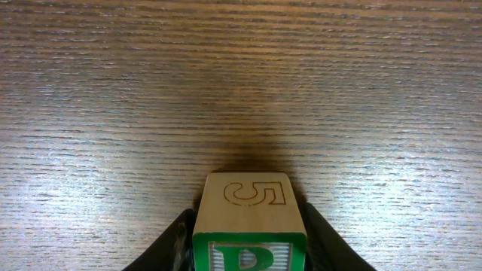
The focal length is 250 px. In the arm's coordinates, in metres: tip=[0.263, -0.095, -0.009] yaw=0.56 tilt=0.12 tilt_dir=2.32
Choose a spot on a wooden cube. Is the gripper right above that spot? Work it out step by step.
Wooden cube: pixel (248, 203)
Spot straight below the gripper: (238, 222)
Gap right in the image: about 0.003 m
Gap up in the image: about 0.017 m
Image right, in the arm's axes = (cos(yaw), sin(yaw)) = (cos(0.56), sin(0.56)) = (0.847, 0.531)
Image up, in the arm's axes = (-sin(yaw), cos(yaw)) = (-0.531, 0.847)
Move = gap right * image right + gap up * image up = 0.003 * (0.847, 0.531) + 0.017 * (-0.531, 0.847) = (-0.006, 0.016) m
New position = tip + move = (0.263, -0.095) + (-0.006, 0.016) = (0.257, -0.079) m
Length of the move = sqrt((-0.006)^2 + 0.016^2) = 0.017 m
Lined up (within 0.02 m)? 0.017 < 0.02, so yes
